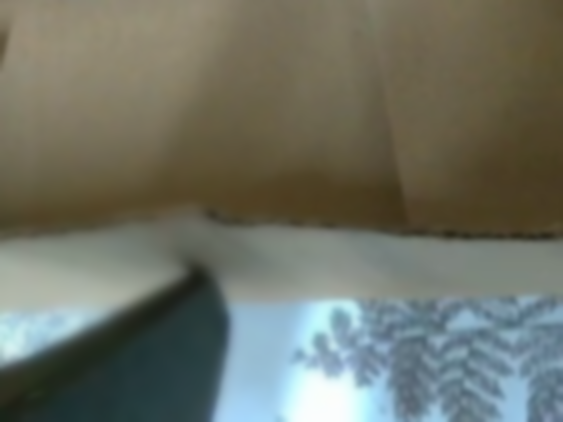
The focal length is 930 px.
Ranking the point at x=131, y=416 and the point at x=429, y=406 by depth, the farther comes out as the point at x=429, y=406.
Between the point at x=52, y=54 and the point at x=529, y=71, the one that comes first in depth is the point at x=529, y=71.
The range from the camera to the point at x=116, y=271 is 158 millimetres.
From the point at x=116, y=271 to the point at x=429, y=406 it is 63 millimetres.
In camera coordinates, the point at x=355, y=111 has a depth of 175 millimetres.
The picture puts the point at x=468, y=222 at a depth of 162 millimetres.
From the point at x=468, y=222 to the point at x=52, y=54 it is 91 millimetres.
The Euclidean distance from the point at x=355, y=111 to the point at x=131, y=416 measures 78 millimetres.
